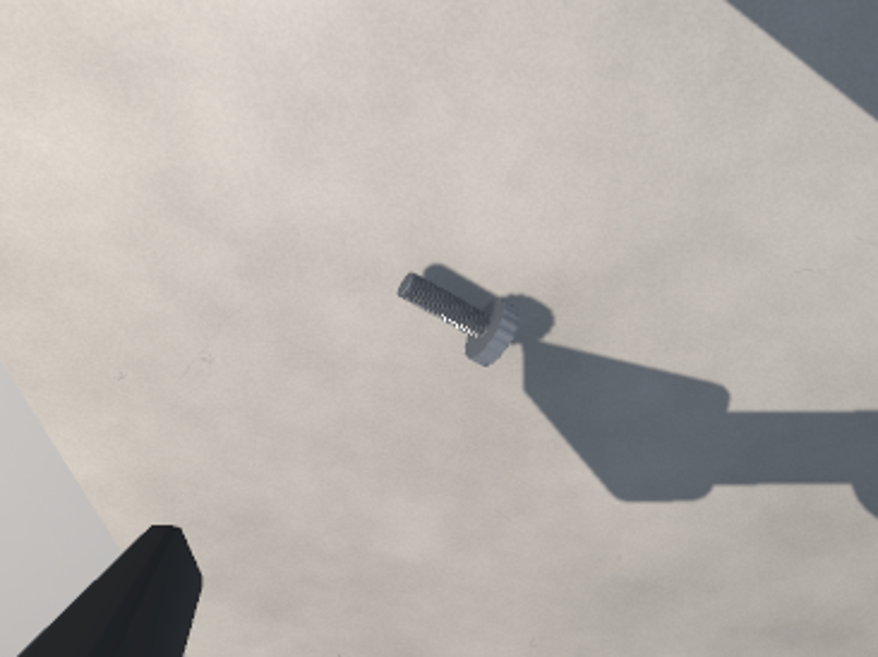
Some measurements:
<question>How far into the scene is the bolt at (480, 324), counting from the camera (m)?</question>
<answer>0.172</answer>
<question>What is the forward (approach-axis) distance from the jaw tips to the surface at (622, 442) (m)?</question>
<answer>0.067</answer>
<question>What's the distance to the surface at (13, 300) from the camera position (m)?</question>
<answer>0.177</answer>
